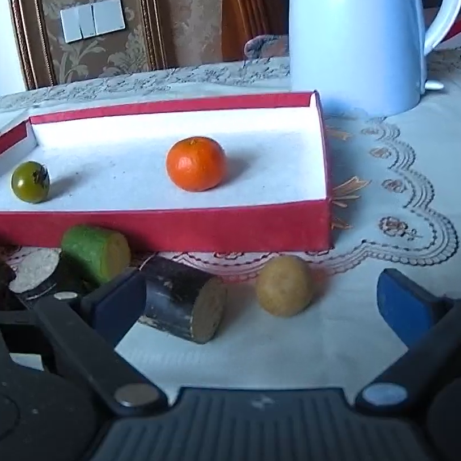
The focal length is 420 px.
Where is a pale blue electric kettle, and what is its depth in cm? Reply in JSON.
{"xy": [359, 5], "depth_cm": 39.4}
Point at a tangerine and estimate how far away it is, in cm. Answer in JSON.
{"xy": [196, 163], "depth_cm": 29.3}
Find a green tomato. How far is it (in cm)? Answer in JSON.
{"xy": [30, 181], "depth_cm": 30.2}
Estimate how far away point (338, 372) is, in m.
0.161
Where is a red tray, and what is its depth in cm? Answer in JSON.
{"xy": [138, 229], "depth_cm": 23.7}
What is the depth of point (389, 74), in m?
0.418
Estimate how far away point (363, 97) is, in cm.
42.5
